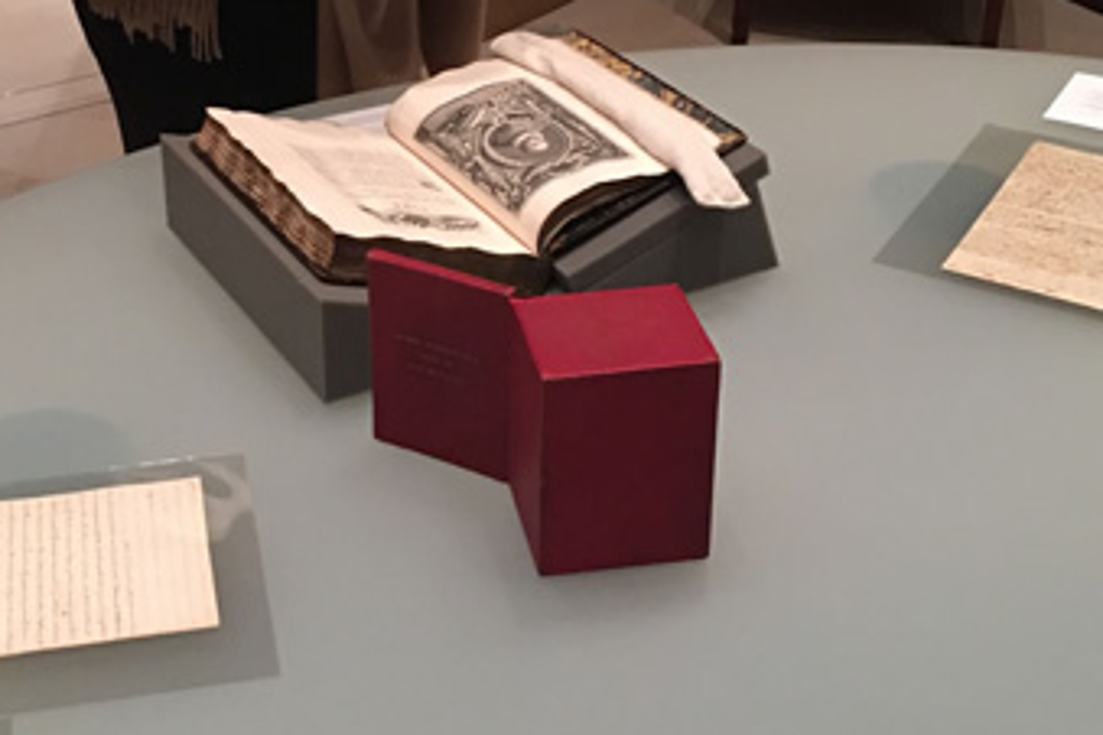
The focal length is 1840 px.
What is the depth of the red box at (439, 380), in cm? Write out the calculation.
Edge pixels: (373, 252), (507, 482)
Real size ≈ 17.5 cm
Size in pixels = sqrt((507 - 373)^2 + (482 - 252)^2) = 266 px
Depth = focal length * real size / size in pixels = 1840 * 17.5 / 266 = 121.1 cm
